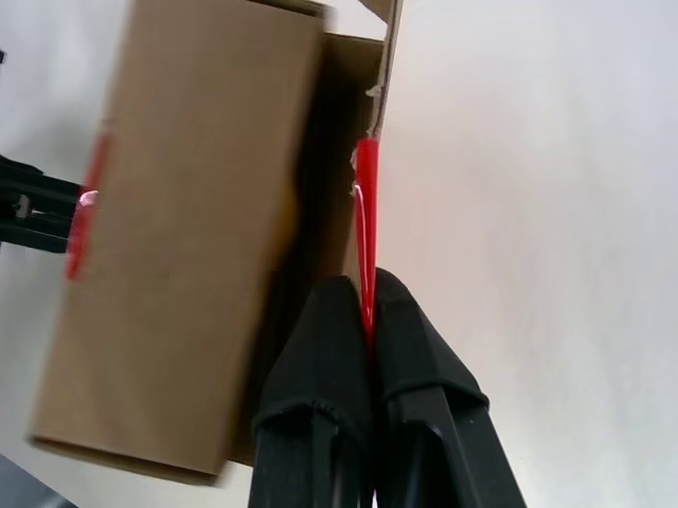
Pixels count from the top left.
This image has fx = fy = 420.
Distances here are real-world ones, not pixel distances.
### Measure the straight-line distance from point (x=263, y=415) to point (x=89, y=230).
2.7in

### Range to point (x=235, y=313)?
4.0in

### distance from camera to point (x=648, y=258)?
7.7in

### At what distance from the camera does point (x=673, y=339) appear?
7.6in

### In terms of distance to the camera, which is greater: point (x=89, y=230) or point (x=598, y=268)?
Point (x=598, y=268)

